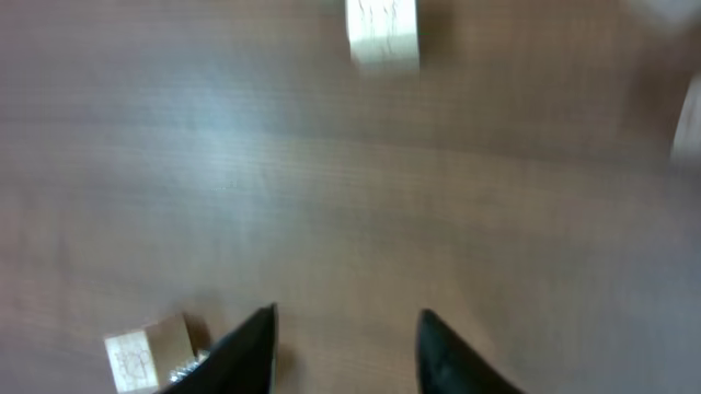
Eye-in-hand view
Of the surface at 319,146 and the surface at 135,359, the surface at 319,146 is lower.
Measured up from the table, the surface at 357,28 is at 3 cm.
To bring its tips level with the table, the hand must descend 9 cm.
